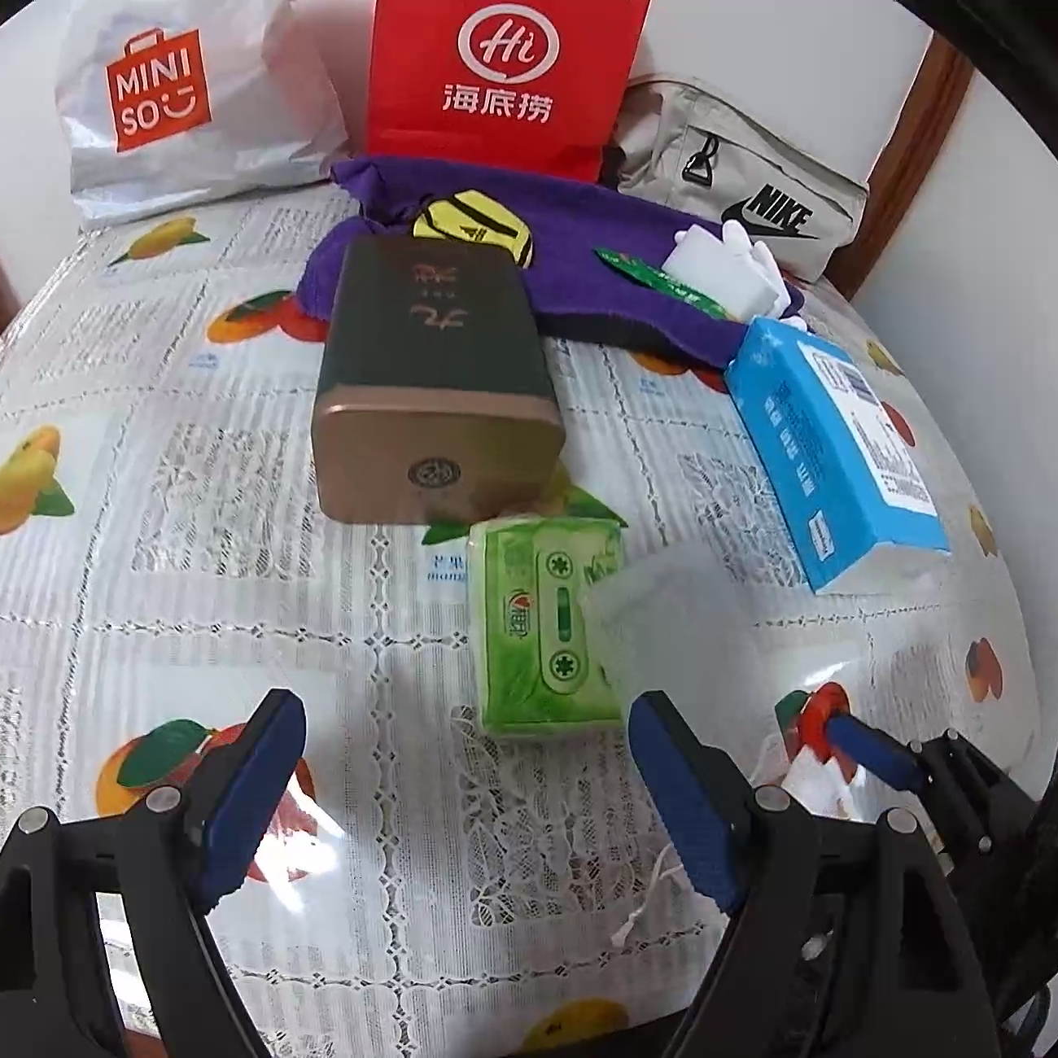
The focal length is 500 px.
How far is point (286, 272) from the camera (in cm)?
26.1
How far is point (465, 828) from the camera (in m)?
0.144
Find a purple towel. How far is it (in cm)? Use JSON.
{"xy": [581, 299], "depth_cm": 23.1}
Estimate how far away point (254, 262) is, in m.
0.265
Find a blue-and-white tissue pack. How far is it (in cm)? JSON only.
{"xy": [857, 504], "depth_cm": 17.4}
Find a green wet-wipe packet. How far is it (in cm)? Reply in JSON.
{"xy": [540, 681], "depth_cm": 14.9}
